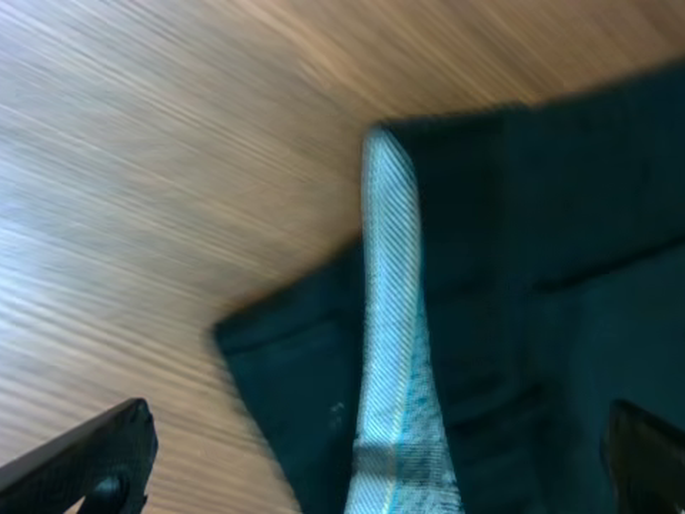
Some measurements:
Say whether the dark garment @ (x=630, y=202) is less than 410 mm from the pincer tips.
Options: No | Yes
Yes
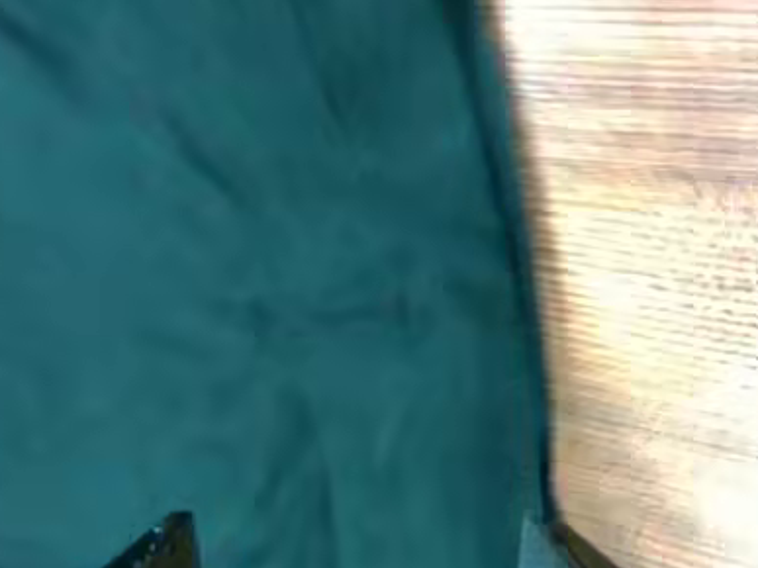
Say whether the dark fabric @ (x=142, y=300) is less than 40 mm from the pincer tips.
Options: No | Yes
No
